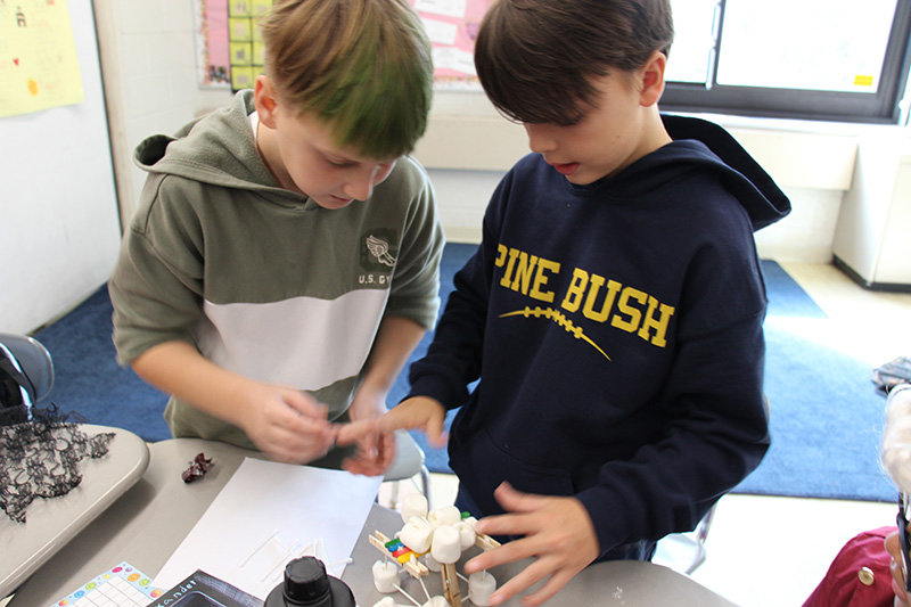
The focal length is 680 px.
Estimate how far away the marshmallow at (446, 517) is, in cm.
69.0
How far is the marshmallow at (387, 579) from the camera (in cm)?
68.7
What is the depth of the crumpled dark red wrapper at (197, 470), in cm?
84.6
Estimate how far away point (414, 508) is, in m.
0.709
